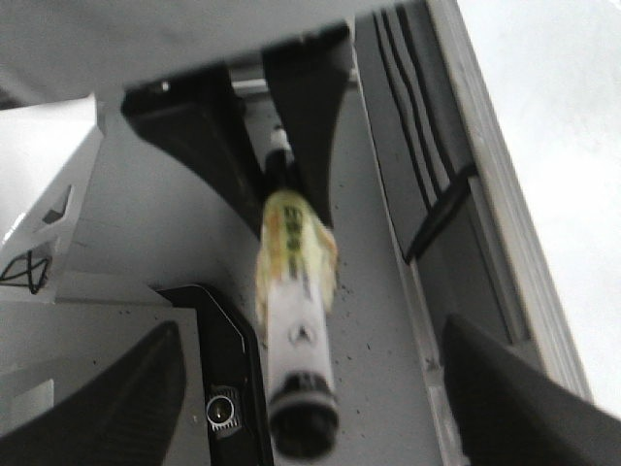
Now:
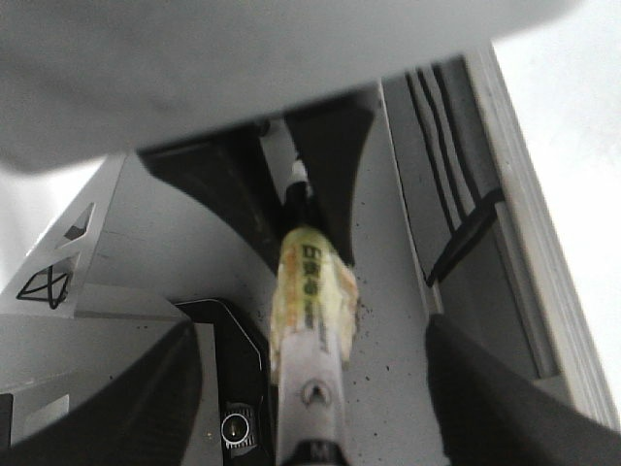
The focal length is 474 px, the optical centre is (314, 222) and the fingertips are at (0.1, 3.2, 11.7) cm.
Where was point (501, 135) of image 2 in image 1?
[472, 108]
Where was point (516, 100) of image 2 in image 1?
[486, 73]
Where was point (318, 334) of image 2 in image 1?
[302, 284]
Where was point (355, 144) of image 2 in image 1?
[334, 106]
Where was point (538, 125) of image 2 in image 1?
[508, 99]
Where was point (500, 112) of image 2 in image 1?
[471, 85]
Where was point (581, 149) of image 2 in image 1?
[549, 119]
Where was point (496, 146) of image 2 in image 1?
[468, 119]
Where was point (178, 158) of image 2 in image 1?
[165, 119]
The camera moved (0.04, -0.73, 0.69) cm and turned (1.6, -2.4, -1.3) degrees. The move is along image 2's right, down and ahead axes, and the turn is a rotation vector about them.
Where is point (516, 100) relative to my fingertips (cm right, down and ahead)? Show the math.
Match in image 1: (486, 73)
Lens distortion: small, but the point shifts too little to triangulate reliably
Estimated depth: about 29.1 cm
Right of the camera = (x - centre x) * depth / focal length = (516 - 314) * 29.1 / 474 = 12.4 cm
Down from the camera = (y - centre y) * depth / focal length = (100 - 222) * 29.1 / 474 = -7.5 cm
From the fingertips = (right, down, depth) - fingertips = (12.4, -7.5, 29.1) - (0.1, 3.2, 11.7) = (12.3, -10.7, 17.4) cm
Between the fingers? no
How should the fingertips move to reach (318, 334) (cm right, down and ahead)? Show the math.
Match in image 1: (302, 284)
Lens distortion: small
With the camera's turn undone = (302, 284) rotated by (-1.6, 2.4, 1.3) degrees = (320, 297)
Parallax in y = 297 - 334 = -37 px
Pixels from centre = 297 - 222 = 75 px
Depth = (focal length * move down - pixels from centre * move ahead) / parallax = (474 * (-0.73) - 75 * 0.69) / (-37) = (-346.02 - 51.75) / (-37) = -397.77 / (-37) = 10.8 cm
Right of the camera = (x - centre x) * depth / focal length = (318 - 314) * 10.8 / 474 = 0.1 cm
Down from the camera = (y - centre y) * depth / focal length = (334 - 222) * 10.8 / 474 = 2.6 cm
From the fingertips = (right, down, depth) - fingertips = (0.1, 2.6, 10.8) - (0.1, 3.2, 11.7) = (0.0, -0.6, -0.9) cm
Between the fingers? yes
